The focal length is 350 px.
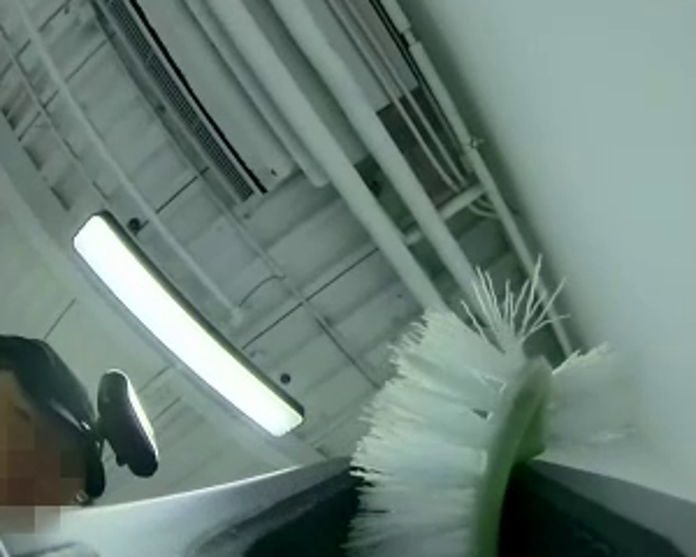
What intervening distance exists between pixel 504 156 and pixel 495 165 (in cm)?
7.8

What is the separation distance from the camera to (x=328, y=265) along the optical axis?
5.430ft

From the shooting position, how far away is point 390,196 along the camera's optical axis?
4.963ft

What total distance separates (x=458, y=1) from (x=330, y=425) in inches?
80.65

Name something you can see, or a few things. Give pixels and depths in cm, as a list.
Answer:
- toilet brush (439, 502): 7.8 cm

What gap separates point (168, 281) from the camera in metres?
1.34

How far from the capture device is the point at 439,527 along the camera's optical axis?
0.252 feet

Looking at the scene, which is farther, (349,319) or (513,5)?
(349,319)

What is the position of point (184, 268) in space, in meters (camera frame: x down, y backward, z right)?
(-0.049, -1.622, -0.747)

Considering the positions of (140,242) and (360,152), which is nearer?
(360,152)

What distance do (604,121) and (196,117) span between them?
1.25m

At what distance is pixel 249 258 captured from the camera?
1620 mm

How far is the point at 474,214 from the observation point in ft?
5.23

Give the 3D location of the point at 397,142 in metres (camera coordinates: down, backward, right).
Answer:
(-0.498, -1.236, 0.166)

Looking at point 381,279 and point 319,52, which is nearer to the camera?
point 319,52

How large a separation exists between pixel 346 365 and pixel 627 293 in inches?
55.06

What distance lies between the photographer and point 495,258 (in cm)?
167.8

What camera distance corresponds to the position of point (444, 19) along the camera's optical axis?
0.88 m
